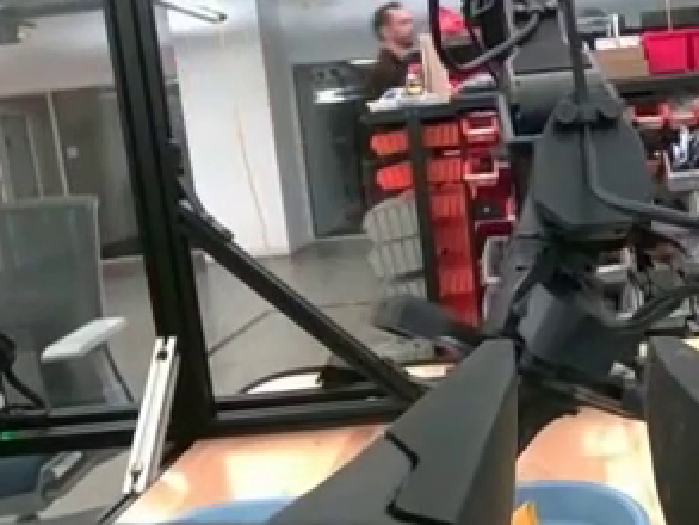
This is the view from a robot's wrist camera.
Question: The surface at (215, 516) or the surface at (339, 440): which one is nearer the camera?
Answer: The surface at (215, 516).

Question: Distance from camera to the surface at (58, 488): does it exceed 400 cm? Return a boolean.
Answer: False

Question: Depth reading at the surface at (545, 309)?
Answer: 39.8 cm.

Question: Using depth, how far is the surface at (215, 516) from the surface at (545, 309)?
Answer: 31.1 cm.

Question: Is the surface at (153, 254) less than 99 cm away from where the picture was taken? Return a boolean.
Answer: True

Question: What distance is the surface at (518, 65) from the camera at?
Answer: 46.8 cm.

Question: What's the as-the-crow-flies distance from the surface at (149, 461) to the surface at (339, 440)?
Answer: 16.4 cm.

Question: Give the 3D distance separating the surface at (58, 488) and the surface at (153, 254).
Answer: 138.4 cm.

